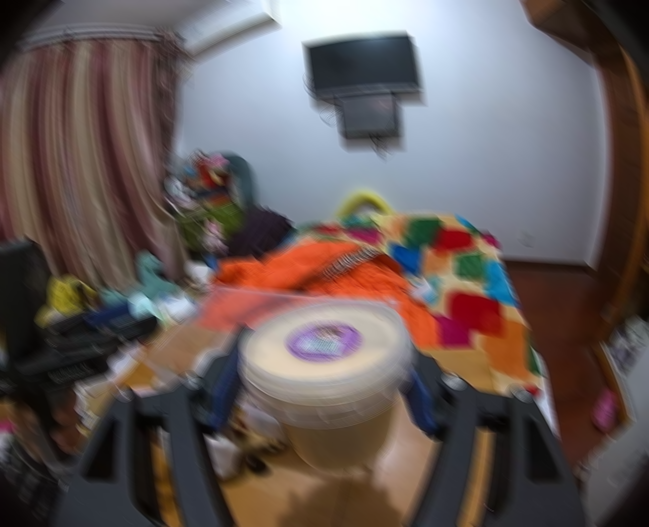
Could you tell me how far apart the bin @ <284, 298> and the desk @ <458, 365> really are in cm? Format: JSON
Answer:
{"value_cm": 23.4}
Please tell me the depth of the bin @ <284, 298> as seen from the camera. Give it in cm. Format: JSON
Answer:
{"value_cm": 30.6}
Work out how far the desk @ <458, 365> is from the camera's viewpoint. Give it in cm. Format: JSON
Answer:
{"value_cm": 25.6}
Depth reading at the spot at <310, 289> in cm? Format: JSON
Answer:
{"value_cm": 44.5}
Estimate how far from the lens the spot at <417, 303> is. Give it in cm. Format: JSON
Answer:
{"value_cm": 46.9}
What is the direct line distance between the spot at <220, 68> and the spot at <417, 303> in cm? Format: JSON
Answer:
{"value_cm": 225.4}
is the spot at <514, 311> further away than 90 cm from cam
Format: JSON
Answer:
{"value": false}
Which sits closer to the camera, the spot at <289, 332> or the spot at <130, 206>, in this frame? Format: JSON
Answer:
{"value": "spot at <289, 332>"}
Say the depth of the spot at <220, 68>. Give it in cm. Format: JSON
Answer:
{"value_cm": 147.1}
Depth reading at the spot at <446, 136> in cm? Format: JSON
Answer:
{"value_cm": 134.1}
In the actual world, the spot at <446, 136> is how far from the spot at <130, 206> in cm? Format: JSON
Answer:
{"value_cm": 230.8}
